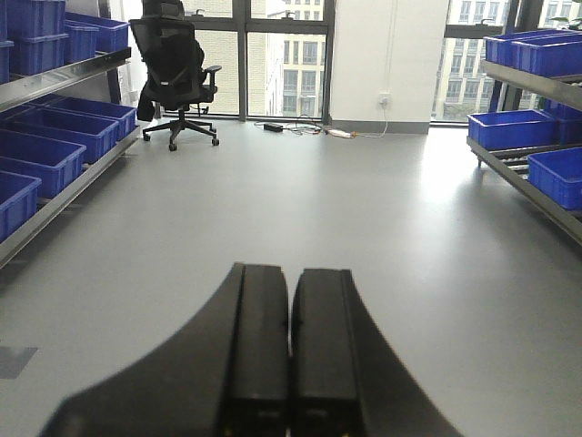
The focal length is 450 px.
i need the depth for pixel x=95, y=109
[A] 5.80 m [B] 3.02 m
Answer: [B] 3.02 m
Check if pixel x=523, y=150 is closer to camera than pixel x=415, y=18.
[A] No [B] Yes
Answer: [B] Yes
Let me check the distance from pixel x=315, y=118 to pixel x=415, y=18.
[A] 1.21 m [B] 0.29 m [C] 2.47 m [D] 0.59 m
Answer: [A] 1.21 m
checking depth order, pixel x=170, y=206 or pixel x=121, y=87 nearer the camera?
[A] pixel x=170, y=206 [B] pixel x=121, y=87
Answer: [A] pixel x=170, y=206
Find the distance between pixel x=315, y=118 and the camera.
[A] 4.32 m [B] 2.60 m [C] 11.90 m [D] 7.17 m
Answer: [A] 4.32 m
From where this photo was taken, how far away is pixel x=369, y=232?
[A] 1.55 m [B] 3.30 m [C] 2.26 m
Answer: [C] 2.26 m
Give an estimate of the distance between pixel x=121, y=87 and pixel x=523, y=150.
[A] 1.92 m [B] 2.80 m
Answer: [B] 2.80 m
